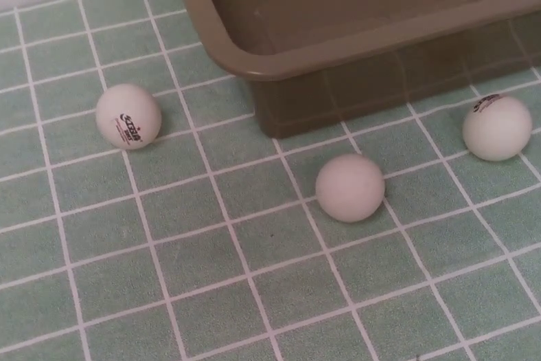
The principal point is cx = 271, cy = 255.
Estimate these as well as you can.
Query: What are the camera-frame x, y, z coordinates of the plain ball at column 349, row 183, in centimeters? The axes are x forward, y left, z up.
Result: [34.7, -4.4, 4.1]
